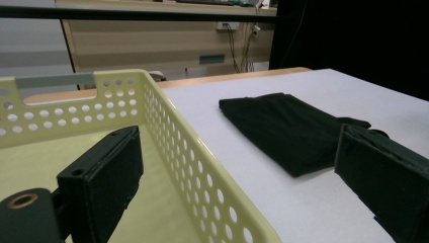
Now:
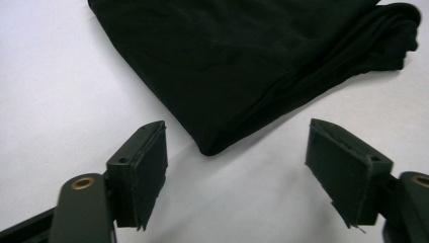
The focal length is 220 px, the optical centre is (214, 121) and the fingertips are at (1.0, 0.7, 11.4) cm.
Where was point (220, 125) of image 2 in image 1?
[302, 161]
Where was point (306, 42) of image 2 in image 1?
[334, 138]
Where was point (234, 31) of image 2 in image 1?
[297, 130]
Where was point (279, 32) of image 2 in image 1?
[320, 133]
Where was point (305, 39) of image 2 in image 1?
[333, 137]
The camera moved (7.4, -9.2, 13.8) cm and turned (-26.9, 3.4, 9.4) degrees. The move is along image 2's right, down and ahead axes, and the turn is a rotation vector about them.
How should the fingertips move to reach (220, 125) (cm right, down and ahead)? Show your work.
Match in image 1: (302, 161)
Lens distortion: small
Without the rotation = (302, 161) rotated by (26.9, -3.4, -9.4) degrees = (287, 42)
Shift in y = 42 - 125 = -83 px
Pixels from centre = 42 - 121 = -79 px
Depth = (focal length × move down - pixels from centre × move ahead) / shift = (220 × (-9.2) - (-79) × 13.8) / (-83) = (-2024 - (-1090.2)) / (-83) = -933.8 / (-83) = 11.3 cm
Right of the camera = (x - centre x) × depth / focal length = (220 - 214) × 11.3 / 220 = 0.3 cm
Down from the camera = (y - centre y) × depth / focal length = (125 - 121) × 11.3 / 220 = 0.2 cm
Offset = (right, down, depth) - fingertips = (0.3, 0.2, 11.3) - (1.0, 0.7, 11.4) = (-0.7, -0.5, -0.1) cm
Is that point where the fingertips would close? yes
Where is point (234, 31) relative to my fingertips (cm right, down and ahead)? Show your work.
Match in image 1: (297, 130)
Lens distortion: small
Without the rotation = (297, 130) rotated by (26.9, -3.4, -9.4) degrees = (282, 7)
Shift in x = 282 - 234 = 48 px
Pixels from centre = 282 - 214 = 68 px
Depth = (focal length × move right - pixels from centre × move ahead) / shift = (220 × 7.4 - 68 × 13.8) / 48 = (1628 - 938.4) / 48 = 689.6 / 48 = 14.4 cm
Right of the camera = (x - centre x) × depth / focal length = (234 - 214) × 14.4 / 220 = 1.3 cm
Down from the camera = (y - centre y) × depth / focal length = (31 - 121) × 14.4 / 220 = -5.9 cm
Offset = (right, down, depth) - fingertips = (1.3, -5.9, 14.4) - (1.0, 0.7, 11.4) = (0.3, -6.6, 3.0) cm
Is that point where the fingertips would close? no
